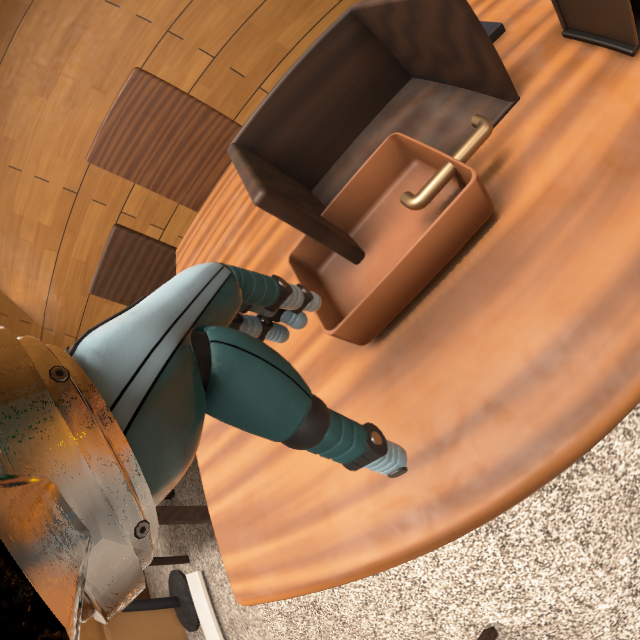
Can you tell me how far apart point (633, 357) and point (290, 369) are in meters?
0.196

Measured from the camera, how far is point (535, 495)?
2.166ft

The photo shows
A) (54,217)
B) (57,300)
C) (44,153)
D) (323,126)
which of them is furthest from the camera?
(57,300)

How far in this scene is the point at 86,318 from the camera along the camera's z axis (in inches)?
97.38

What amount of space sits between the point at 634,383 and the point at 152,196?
259.1 cm

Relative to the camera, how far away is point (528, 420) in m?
0.165

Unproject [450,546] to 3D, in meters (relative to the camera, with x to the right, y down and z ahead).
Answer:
(0.405, 0.703, 0.772)

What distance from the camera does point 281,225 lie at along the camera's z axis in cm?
43.7

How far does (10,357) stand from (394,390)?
24.0 centimetres

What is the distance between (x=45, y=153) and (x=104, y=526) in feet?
8.643

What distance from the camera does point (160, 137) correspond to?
1133 mm

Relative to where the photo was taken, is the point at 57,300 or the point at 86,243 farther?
the point at 57,300

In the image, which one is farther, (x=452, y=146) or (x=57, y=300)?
(x=57, y=300)

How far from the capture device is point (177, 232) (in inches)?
92.27

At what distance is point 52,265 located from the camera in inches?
78.87

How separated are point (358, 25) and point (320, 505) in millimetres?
504

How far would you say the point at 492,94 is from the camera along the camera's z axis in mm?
228

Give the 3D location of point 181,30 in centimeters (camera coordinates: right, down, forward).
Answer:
(-87.7, -183.4, 131.9)

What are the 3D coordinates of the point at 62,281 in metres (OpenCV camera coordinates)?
(-2.208, -0.330, 2.136)

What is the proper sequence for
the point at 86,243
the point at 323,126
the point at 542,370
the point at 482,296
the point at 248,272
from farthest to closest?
the point at 86,243 > the point at 323,126 > the point at 482,296 > the point at 542,370 > the point at 248,272

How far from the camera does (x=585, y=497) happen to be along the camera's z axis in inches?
21.85

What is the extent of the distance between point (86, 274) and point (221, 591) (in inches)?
102.15

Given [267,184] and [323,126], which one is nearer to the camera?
[267,184]
